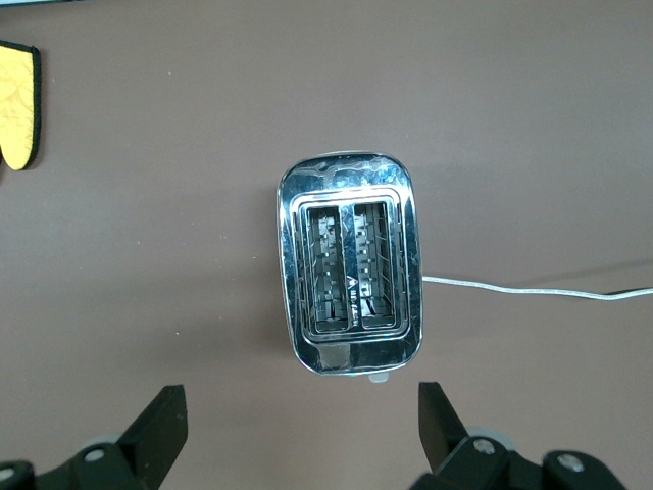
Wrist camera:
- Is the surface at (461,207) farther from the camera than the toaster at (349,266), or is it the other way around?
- The surface at (461,207).
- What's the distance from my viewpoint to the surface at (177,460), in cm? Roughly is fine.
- About 64 centimeters.
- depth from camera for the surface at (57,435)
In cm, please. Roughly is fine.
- About 63 centimeters.
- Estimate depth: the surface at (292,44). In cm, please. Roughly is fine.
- About 59 centimeters.
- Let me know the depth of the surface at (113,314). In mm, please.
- About 617 millimeters.
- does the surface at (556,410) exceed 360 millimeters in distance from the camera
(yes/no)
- Yes.
